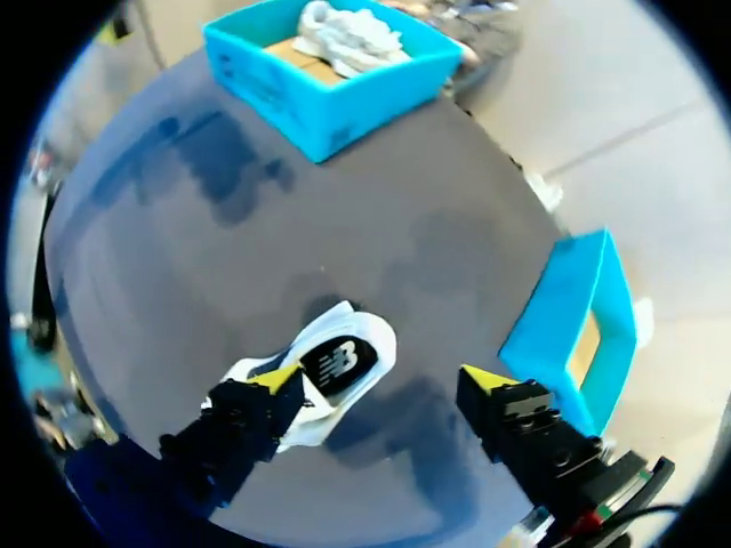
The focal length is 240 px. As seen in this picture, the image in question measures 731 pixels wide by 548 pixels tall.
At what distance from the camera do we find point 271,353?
0.889 ft

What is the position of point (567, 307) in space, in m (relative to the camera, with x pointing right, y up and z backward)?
(0.288, -0.042, -0.292)

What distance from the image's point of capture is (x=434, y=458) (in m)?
0.315

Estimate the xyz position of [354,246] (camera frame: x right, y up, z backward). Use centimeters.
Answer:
(-3.5, 4.5, -31.2)

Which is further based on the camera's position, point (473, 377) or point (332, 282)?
point (332, 282)

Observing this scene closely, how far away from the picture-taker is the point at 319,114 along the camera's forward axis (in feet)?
0.683

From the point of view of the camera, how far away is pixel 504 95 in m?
0.977

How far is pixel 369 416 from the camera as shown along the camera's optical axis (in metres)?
0.296

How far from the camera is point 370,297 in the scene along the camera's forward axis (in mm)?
312

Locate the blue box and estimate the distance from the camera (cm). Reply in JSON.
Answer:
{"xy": [571, 308], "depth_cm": 28.1}

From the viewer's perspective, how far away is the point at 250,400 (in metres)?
0.063

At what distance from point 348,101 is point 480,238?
0.933ft

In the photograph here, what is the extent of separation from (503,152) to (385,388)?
19.84 inches

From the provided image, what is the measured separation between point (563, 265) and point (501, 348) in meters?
0.203

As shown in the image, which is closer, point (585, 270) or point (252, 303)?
point (252, 303)

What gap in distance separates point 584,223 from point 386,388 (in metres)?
1.886

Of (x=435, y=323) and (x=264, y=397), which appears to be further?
(x=435, y=323)

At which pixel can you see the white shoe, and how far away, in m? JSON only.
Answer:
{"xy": [332, 368], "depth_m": 0.252}

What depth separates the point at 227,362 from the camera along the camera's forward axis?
0.252 m
